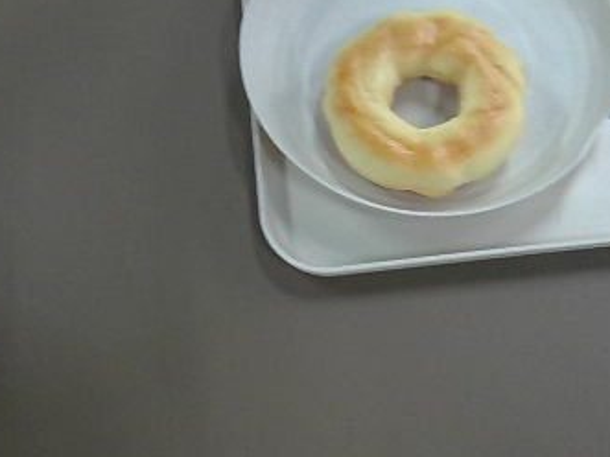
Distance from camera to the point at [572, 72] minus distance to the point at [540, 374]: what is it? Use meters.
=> By about 0.069 m.
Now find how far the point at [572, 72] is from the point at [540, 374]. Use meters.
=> Straight line: 0.176 m.
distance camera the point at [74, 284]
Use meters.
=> It's 0.445 m away.
